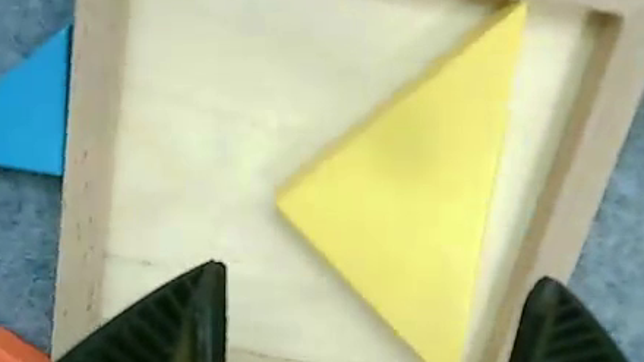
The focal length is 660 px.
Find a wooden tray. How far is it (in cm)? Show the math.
Position in the image: (98, 98)
Edge pixels: (69, 111), (594, 210)
Span in pixels = √((594 - 69)² + (210 - 111)²) = 534 px
Actual span ≈ 12.1 cm
Distance = focal length · actual span / span in pixels = 660 · 12.1 / 534 = 15.0 cm
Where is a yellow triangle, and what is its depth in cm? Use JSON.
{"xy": [429, 202], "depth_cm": 15.1}
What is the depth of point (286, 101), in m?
0.15
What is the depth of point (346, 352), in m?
0.17
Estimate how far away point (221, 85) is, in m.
0.15
